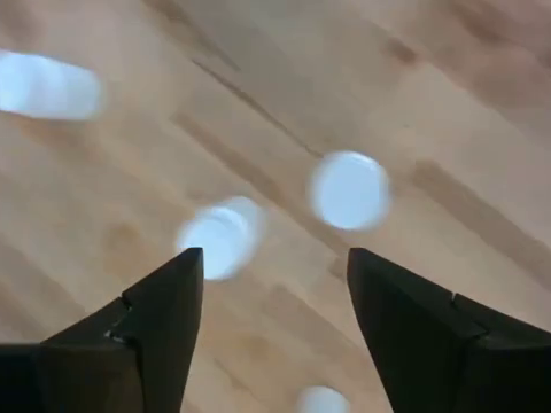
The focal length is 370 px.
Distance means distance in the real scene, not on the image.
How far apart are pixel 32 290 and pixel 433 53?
14.42 inches

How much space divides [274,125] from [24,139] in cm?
21.0

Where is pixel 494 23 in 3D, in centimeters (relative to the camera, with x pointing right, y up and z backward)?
(12.8, 10.8, -22.7)

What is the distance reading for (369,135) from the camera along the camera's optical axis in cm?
25.0

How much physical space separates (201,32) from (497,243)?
24.2 cm

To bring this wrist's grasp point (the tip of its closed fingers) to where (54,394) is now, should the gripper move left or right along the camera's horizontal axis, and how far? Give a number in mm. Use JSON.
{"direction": "left", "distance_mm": 23}

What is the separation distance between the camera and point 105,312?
6.5cm

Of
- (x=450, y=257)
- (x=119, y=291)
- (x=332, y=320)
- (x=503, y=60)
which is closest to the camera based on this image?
(x=503, y=60)

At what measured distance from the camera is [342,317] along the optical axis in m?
0.275

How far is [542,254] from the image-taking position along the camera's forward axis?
0.806 ft

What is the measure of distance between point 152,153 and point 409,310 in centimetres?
24.1

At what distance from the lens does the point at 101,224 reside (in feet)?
0.965

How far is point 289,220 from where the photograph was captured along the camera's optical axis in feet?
0.880

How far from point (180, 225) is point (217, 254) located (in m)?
0.087

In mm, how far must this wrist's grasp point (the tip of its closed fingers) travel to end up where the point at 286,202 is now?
158

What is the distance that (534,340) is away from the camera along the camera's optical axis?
63 millimetres

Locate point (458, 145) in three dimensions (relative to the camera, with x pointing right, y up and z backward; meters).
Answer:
(0.114, 0.039, -0.242)

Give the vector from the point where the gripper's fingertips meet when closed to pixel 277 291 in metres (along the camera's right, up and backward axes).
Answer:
(-0.002, -0.046, -0.170)

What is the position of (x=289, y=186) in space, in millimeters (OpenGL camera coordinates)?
(9, 14, -264)

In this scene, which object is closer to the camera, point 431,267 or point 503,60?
point 503,60

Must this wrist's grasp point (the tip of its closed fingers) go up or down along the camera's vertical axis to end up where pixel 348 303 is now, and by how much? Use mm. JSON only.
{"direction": "down", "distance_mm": 52}

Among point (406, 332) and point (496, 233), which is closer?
point (406, 332)

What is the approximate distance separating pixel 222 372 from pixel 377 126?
0.222 metres

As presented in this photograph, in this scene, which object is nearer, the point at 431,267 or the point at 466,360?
the point at 466,360

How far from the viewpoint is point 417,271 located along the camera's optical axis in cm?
26.0

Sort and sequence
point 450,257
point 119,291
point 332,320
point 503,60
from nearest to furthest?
point 503,60
point 450,257
point 332,320
point 119,291

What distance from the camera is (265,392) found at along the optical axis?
296mm
